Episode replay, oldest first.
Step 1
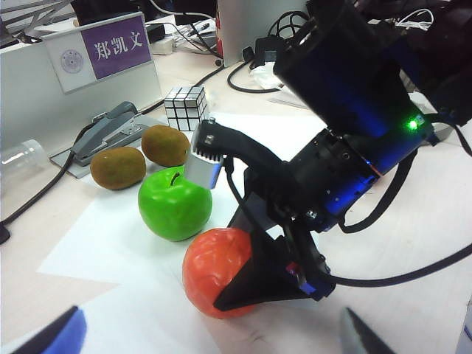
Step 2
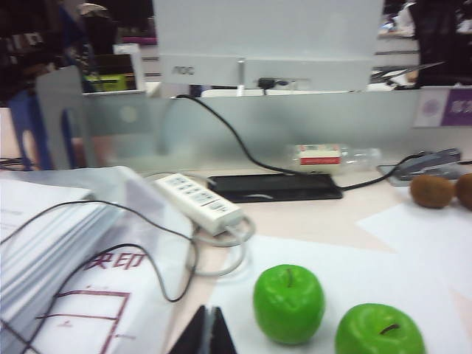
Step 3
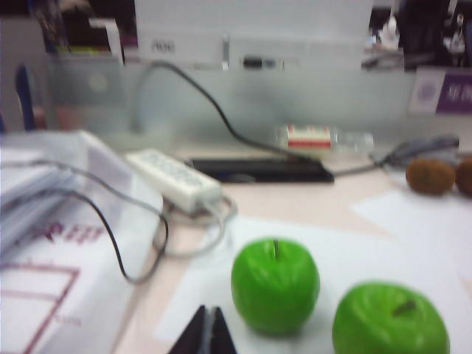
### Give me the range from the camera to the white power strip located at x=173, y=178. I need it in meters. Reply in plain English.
I'd say 0.482 metres.

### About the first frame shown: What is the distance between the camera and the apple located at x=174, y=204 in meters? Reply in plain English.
Depth: 0.341 metres.

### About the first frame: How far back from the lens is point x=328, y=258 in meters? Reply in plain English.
Looks like 0.347 metres.

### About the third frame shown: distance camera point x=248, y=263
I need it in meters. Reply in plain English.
About 0.283 metres.

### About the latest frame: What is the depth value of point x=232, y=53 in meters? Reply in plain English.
That's 0.782 metres.

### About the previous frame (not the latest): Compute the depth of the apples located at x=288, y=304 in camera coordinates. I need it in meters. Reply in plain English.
The depth is 0.334 metres.

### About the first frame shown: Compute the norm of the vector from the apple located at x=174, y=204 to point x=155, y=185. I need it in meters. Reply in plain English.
Roughly 0.034 metres in a straight line.

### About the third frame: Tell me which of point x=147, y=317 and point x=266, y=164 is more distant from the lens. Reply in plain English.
Point x=266, y=164 is further.

